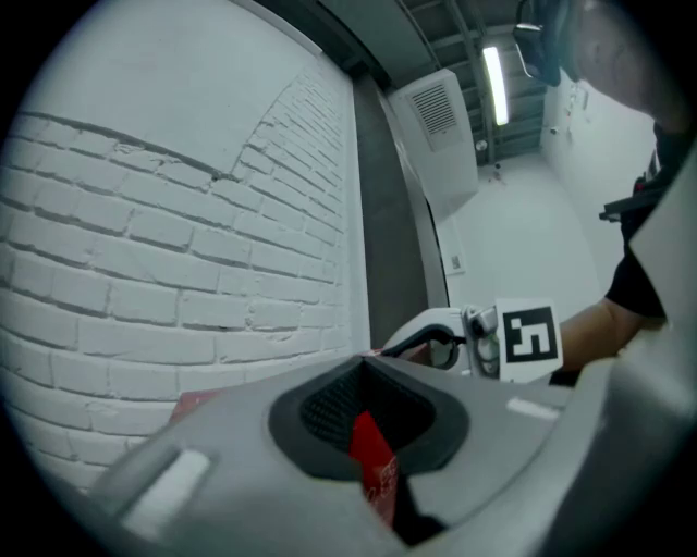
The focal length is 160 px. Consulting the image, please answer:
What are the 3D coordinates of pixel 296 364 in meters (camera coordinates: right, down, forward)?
(-0.126, 0.203, 0.341)

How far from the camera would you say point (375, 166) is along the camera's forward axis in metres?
0.659

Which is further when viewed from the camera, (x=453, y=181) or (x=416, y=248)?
(x=453, y=181)

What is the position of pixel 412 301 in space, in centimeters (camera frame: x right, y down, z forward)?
(17.8, 7.3, 46.1)

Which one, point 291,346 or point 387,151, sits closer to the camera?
point 291,346

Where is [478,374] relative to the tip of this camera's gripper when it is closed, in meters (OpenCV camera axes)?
(0.129, 0.053, 0.025)

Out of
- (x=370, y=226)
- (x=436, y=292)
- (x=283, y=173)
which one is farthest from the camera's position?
(x=370, y=226)

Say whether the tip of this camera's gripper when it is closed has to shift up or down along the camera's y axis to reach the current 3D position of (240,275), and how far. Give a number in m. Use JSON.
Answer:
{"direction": "up", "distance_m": 0.056}

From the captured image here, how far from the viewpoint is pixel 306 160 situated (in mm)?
499

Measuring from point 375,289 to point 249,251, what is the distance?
0.389 meters

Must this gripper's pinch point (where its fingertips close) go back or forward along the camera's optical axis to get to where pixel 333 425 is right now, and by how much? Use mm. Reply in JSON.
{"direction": "back", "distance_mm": 34}

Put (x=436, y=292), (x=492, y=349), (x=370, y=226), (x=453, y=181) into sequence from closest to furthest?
(x=492, y=349) < (x=436, y=292) < (x=370, y=226) < (x=453, y=181)

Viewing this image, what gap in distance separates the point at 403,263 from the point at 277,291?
37.1cm

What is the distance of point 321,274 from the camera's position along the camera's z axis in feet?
1.522

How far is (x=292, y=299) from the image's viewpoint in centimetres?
37.5

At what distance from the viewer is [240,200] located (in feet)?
1.010

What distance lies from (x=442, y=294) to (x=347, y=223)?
1.587ft

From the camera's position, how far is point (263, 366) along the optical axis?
28.4 cm

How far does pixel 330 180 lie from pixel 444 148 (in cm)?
266.6

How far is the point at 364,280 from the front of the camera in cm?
56.2

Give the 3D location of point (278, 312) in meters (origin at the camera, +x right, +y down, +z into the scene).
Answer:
(-0.161, 0.079, 0.340)

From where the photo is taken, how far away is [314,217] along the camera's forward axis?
0.484 m

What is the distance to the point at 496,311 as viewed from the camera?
0.453 feet

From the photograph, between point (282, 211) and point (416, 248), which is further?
point (416, 248)

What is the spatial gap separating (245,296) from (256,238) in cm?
13.0

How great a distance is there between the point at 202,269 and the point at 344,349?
16.19 inches

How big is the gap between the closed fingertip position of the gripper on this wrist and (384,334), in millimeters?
416
